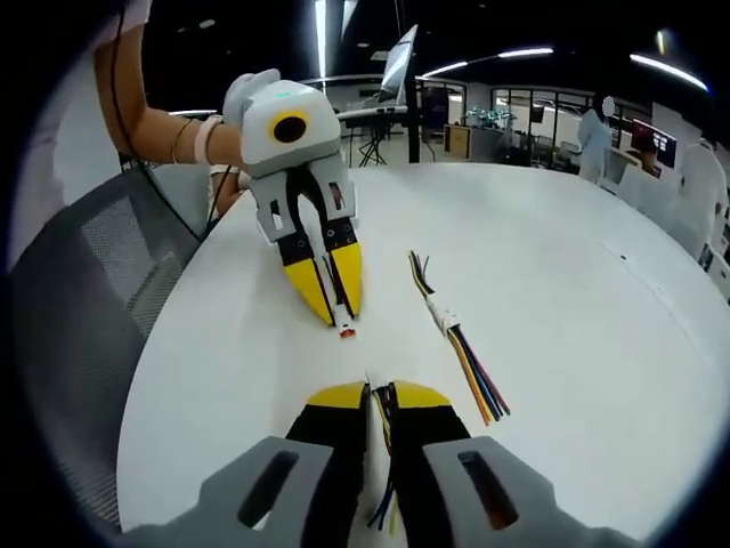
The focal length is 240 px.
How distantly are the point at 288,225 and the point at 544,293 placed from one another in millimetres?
221

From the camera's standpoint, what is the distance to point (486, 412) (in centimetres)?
10.4

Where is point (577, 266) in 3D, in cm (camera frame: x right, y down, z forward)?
(23.3, -0.9, 19.7)

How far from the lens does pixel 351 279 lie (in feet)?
0.541

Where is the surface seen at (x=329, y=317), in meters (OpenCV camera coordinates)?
(-0.029, 0.030, 0.159)

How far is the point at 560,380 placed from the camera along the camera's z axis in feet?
0.352

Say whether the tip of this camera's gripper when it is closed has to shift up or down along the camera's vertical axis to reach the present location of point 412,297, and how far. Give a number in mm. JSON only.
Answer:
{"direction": "up", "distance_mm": 38}

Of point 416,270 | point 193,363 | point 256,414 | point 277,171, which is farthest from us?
point 416,270

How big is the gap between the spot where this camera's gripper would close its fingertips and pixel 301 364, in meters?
0.057

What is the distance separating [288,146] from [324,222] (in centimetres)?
6.3

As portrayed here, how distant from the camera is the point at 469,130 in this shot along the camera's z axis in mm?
3633

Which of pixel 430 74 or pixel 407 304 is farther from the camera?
pixel 430 74

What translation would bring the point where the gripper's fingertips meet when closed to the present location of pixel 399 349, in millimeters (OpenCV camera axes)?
(6, -8, 17)

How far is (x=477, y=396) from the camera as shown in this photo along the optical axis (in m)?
0.113

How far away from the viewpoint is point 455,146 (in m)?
4.132

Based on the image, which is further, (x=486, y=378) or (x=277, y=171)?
(x=277, y=171)

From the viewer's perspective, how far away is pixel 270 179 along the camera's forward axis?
17.1 centimetres

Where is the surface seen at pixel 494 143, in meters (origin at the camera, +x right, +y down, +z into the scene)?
(2.451, -2.625, 3.831)

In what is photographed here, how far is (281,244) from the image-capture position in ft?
0.539

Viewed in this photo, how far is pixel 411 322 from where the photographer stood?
16.2 cm

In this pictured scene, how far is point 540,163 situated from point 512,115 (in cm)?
138.3

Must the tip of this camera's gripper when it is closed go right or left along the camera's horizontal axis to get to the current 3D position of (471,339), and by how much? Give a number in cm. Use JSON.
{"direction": "right", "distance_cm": 5.5}

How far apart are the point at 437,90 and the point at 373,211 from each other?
5904 millimetres

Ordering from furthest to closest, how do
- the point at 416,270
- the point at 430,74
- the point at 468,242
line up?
the point at 430,74
the point at 468,242
the point at 416,270

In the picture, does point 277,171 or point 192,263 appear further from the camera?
point 192,263

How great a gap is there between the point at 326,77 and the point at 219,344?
20.188 feet

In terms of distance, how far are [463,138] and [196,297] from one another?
491.0cm
